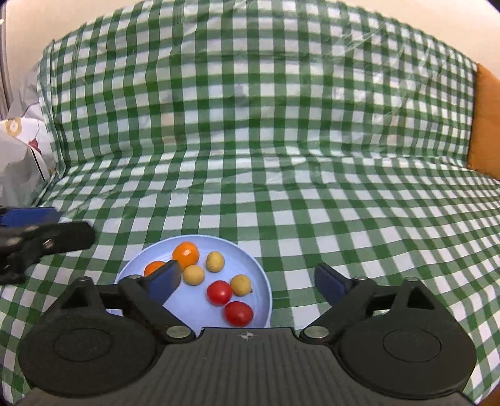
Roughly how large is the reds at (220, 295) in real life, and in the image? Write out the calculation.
Real size ≈ 3.0 cm
Opposite edges: (212, 282), (226, 303)
Size in the image = √((226 - 212)² + (303 - 282)²) = 25 px
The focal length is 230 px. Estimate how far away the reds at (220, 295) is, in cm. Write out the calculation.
Distance = focal length × real size / size in the image = 230 × 3.0 / 25 = 27.6 cm
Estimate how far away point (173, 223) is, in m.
0.385
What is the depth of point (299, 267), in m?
0.325
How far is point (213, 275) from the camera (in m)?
0.307
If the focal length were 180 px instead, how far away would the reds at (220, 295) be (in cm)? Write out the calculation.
Distance = focal length × real size / size in the image = 180 × 3.0 / 25 = 21.6 cm
